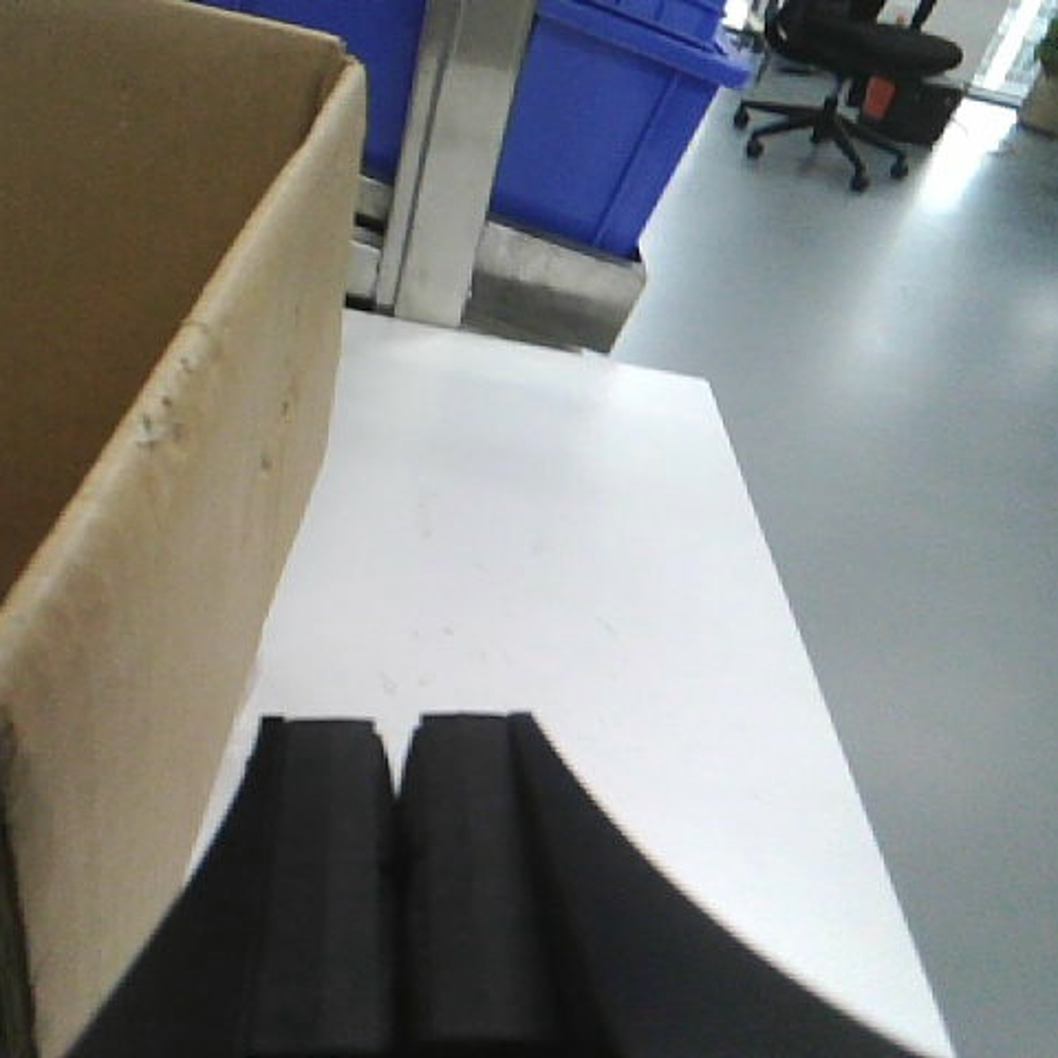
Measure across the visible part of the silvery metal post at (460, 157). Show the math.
Real size ≈ 5.8 cm
Endpoints: (404, 146), (495, 164)
Apparent size = √((495 − 404)² + (164 − 146)²) = 93 px
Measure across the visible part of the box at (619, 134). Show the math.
Real size ≈ 11.5 cm
Endpoints: (514, 103), (680, 153)
Apparent size = √((680 − 514)² + (153 − 103)²) = 173 px
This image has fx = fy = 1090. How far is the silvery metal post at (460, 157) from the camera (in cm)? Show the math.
Distance = focal length × real size ÷ apparent size = 1090 × 5.8 ÷ 93 = 68.0 cm
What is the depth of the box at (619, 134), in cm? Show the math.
Distance = focal length × real size ÷ apparent size = 1090 × 11.5 ÷ 173 = 72.5 cm
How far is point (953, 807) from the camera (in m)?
1.51
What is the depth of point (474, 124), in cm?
66.1
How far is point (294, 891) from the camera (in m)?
0.08
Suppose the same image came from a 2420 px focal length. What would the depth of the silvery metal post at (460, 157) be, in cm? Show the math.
Distance = focal length × real size ÷ apparent size = 2420 × 5.8 ÷ 93 = 150.9 cm
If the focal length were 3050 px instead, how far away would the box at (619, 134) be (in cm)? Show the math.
Distance = focal length × real size ÷ apparent size = 3050 × 11.5 ÷ 173 = 202.7 cm
